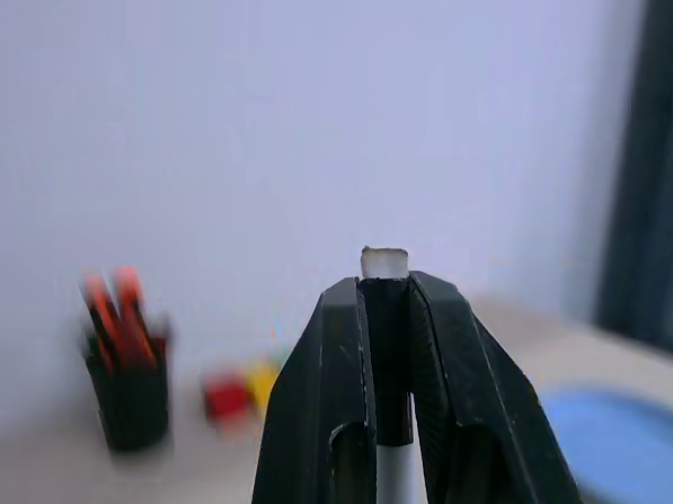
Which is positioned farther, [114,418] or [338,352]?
[114,418]

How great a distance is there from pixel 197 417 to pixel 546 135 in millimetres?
804

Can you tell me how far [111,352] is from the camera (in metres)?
0.42

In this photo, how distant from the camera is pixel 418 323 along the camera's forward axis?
8.2 cm

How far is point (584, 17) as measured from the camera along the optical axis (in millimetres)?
849

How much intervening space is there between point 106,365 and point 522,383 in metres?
0.45

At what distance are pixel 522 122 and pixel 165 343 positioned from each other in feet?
2.40

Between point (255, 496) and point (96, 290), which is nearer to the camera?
point (255, 496)

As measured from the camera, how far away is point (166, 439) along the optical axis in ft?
1.54

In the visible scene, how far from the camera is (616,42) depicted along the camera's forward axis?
92.3 centimetres

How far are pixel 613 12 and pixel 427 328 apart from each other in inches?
43.75

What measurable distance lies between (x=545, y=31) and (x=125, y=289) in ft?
2.71

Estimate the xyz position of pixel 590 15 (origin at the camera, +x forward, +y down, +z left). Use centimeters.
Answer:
(85.5, -46.7, -49.9)

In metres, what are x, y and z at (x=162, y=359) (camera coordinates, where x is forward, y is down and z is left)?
(0.445, 0.107, 0.173)

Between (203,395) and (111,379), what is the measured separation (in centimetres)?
13.8

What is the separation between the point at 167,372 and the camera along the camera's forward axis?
45.3 centimetres

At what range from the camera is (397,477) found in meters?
0.10

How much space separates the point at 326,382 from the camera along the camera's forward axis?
0.06 metres

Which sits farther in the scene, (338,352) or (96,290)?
(96,290)

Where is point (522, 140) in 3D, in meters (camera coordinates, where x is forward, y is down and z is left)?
(0.842, -0.214, -0.357)

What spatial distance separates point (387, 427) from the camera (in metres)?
0.09
